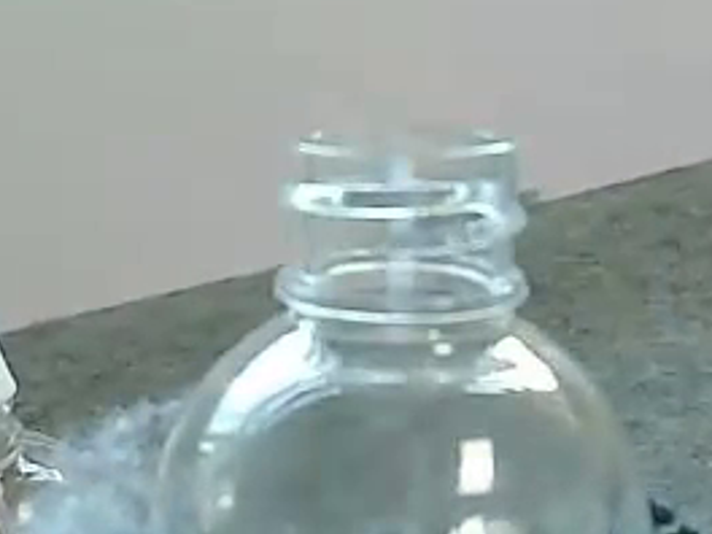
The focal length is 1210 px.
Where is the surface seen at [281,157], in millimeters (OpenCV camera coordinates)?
(-29, -42, 475)

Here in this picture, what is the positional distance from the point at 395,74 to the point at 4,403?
0.969ft

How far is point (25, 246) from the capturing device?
1.495ft

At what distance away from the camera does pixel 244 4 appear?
45.0 centimetres

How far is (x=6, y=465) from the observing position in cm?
21.3

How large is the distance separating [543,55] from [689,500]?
21.7cm

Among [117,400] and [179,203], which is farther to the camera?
[179,203]

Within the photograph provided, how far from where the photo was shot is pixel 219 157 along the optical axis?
0.467 m

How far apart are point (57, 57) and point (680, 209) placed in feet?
0.814

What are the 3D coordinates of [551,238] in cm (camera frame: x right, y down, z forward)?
(7.6, -1.1, 48.3)

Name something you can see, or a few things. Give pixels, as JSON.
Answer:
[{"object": "uncapped clear round bottle", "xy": [400, 486]}]

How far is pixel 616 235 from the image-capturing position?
1.574 ft

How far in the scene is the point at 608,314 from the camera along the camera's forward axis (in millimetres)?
429

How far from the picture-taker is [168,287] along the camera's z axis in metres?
0.478

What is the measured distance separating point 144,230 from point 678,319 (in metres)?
0.199

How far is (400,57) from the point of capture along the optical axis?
0.476 metres
